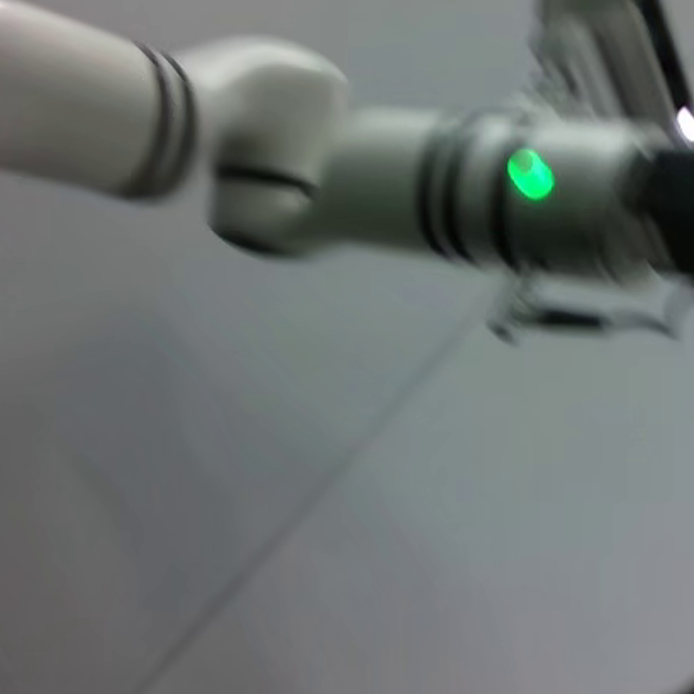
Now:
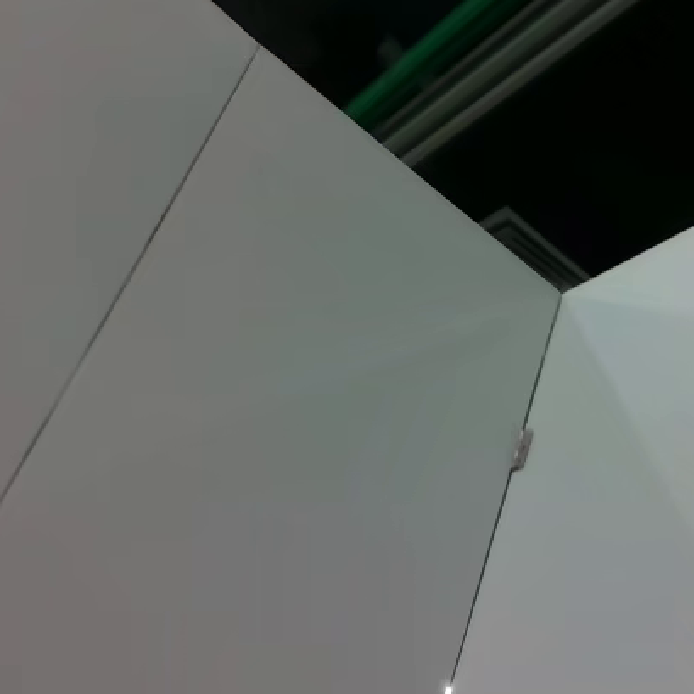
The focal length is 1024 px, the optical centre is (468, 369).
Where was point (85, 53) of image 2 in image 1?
out of view
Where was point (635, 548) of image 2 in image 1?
out of view
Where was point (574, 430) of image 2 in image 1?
out of view
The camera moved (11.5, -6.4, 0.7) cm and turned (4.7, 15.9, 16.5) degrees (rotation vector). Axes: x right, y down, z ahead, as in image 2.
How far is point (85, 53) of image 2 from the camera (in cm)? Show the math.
Match in image 1: out of view, so can't triangulate
Estimated depth ≈ 80.0 cm
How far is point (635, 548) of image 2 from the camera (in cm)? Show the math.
Match in image 1: out of view, so can't triangulate
Estimated depth ≈ 77.3 cm
